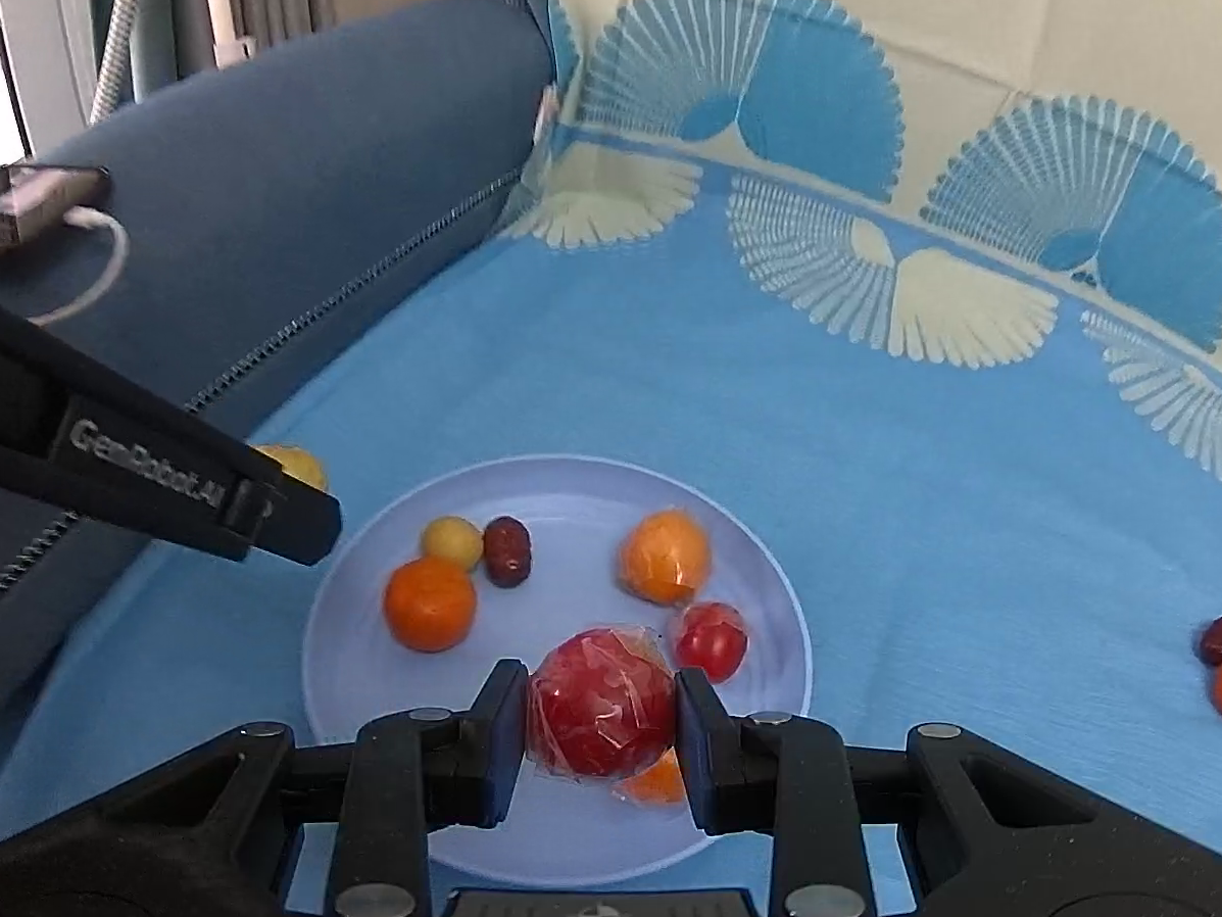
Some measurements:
For someone standing across from the camera and looking straight back at it, is the plastic-wrapped orange @ (662, 553) to the left or right of the tangerine @ (430, 605)?
Answer:
left
If a tool sweeps the plastic-wrapped orange @ (662, 553) rightward in the camera image, does the plastic-wrapped orange @ (662, 553) get closer to the pale yellow round fruit @ (452, 535)?
Answer:
no
